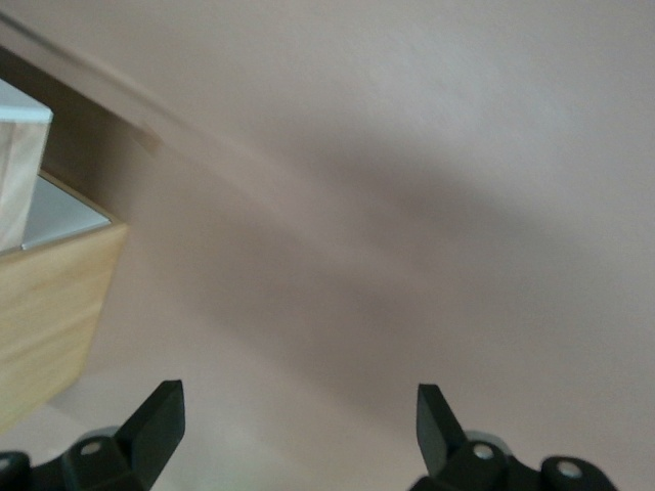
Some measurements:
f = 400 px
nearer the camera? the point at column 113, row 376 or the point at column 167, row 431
point at column 167, row 431

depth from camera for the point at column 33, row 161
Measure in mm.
306

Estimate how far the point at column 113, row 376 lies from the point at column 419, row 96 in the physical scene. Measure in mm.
497

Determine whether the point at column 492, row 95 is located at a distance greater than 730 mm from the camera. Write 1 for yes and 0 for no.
0

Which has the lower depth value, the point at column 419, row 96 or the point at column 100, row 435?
point at column 100, row 435

